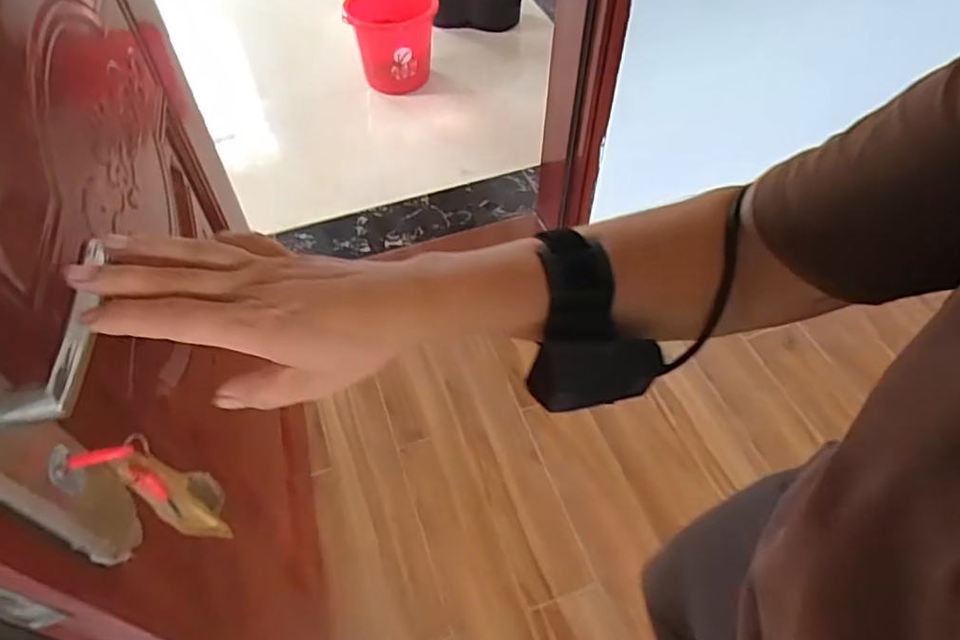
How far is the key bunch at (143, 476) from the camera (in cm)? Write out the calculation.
Edge pixels: (63, 457), (233, 536)
True span ≈ 12.5 cm
Apparent span = √((233 - 63)² + (536 - 457)²) = 187 px
Focal length ≈ 620 px
Distance = focal length × true span / apparent span = 620 × 12.5 / 187 = 41.4 cm
